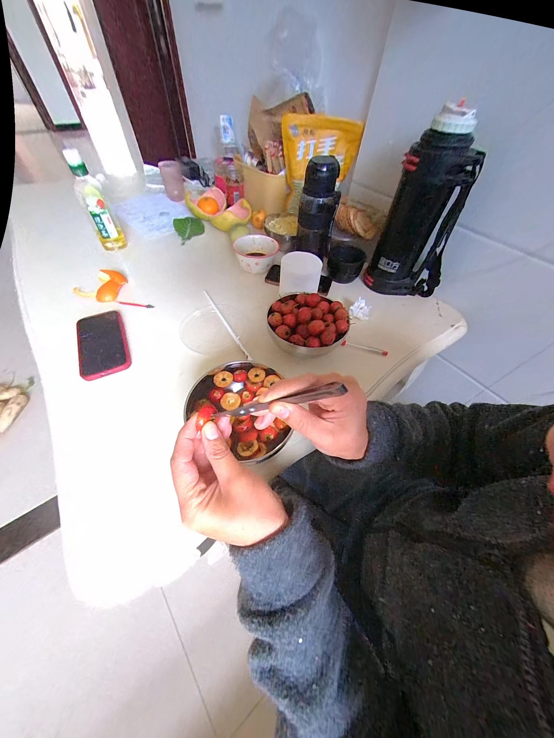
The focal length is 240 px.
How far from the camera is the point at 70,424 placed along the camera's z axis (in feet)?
1.196

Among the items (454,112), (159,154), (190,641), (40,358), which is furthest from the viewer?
(159,154)

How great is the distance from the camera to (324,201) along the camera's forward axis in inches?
19.60

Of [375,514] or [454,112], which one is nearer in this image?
[375,514]

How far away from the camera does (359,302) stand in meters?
0.520

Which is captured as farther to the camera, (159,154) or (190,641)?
(159,154)

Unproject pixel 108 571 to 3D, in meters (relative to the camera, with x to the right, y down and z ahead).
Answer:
(-0.197, 0.236, 0.276)

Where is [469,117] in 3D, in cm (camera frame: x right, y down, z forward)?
(29.3, -38.2, 36.0)

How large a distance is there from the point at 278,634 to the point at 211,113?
1361 mm

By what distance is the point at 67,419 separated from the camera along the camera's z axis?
367mm

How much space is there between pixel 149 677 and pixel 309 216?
1.347 m

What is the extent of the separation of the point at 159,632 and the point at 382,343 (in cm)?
113.0

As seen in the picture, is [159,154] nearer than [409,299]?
No

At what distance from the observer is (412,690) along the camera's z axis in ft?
0.624

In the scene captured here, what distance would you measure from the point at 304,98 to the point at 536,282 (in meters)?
0.613

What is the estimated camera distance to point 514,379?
57.8 centimetres

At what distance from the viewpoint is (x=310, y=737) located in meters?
0.173

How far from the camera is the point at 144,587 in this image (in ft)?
0.907

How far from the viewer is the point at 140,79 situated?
1.050 m

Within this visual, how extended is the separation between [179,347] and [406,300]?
538mm

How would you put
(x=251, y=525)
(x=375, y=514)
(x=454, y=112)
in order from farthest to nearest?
1. (x=454, y=112)
2. (x=375, y=514)
3. (x=251, y=525)

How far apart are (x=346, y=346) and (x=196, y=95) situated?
3.669 ft

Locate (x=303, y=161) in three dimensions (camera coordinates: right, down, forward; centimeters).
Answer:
(6.7, -51.9, 59.1)
